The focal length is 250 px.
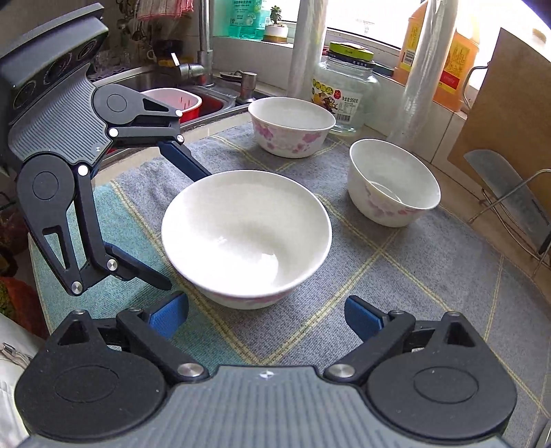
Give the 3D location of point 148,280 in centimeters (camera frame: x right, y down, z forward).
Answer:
(-7.7, 2.9, 15.4)

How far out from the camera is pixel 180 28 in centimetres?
63.8

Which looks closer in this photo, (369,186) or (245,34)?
(369,186)

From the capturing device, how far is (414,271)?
218 mm

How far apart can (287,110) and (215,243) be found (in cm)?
24.1

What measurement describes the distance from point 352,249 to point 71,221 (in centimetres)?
29.4

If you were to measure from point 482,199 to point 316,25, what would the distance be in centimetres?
41.8

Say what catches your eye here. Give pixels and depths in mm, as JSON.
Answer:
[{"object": "sink", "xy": [216, 102], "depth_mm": 461}]

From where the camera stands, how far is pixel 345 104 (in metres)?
0.342

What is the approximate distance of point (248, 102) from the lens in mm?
455

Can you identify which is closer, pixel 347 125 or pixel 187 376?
pixel 187 376

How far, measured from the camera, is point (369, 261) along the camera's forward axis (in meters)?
0.221

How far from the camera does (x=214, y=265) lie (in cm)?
18.0

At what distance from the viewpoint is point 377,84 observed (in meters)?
0.329

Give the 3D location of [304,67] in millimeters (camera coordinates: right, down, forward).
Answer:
(69, -300, 383)

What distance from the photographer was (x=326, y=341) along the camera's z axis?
169 mm

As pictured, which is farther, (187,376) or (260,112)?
(260,112)

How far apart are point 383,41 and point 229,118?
16.09 inches
